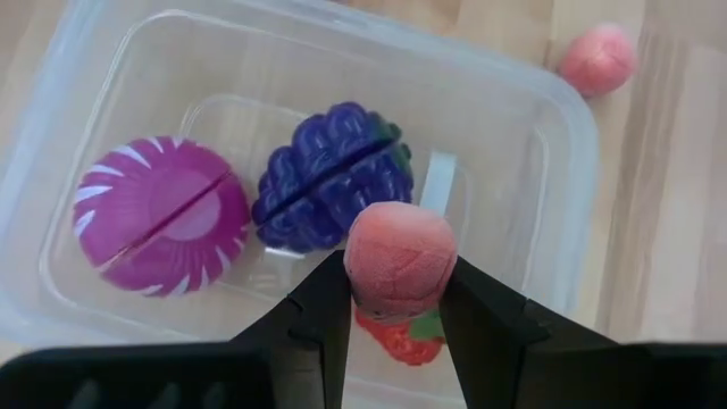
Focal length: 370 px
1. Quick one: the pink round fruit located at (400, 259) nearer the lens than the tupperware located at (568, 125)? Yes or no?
Yes
